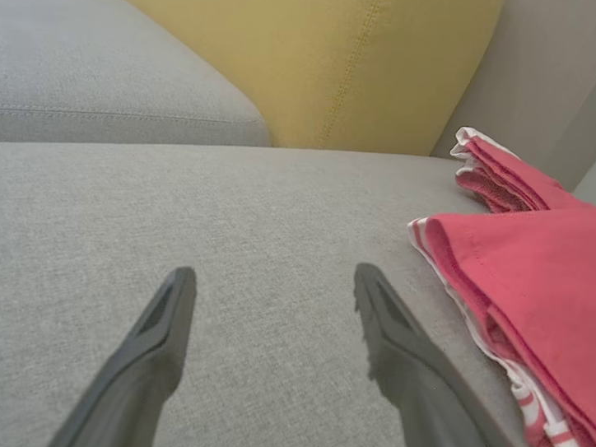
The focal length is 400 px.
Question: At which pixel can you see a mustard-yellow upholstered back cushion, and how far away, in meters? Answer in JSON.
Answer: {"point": [323, 29], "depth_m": 0.595}

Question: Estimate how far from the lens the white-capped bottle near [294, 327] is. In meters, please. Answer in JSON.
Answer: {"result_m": null}

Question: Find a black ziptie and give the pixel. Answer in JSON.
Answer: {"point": null}

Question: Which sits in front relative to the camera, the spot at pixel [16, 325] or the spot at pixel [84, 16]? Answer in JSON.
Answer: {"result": "spot at pixel [16, 325]"}

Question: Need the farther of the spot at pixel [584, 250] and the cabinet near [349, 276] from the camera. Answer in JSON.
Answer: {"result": null}

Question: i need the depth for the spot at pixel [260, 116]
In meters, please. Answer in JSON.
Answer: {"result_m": 0.645}

